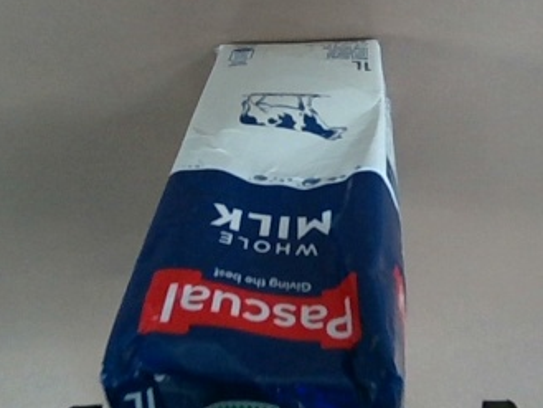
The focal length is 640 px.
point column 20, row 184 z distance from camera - 35 centimetres
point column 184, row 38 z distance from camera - 30 centimetres
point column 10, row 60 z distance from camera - 31 centimetres
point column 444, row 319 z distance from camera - 38 centimetres
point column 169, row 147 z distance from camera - 33 centimetres
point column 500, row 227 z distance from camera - 34 centimetres
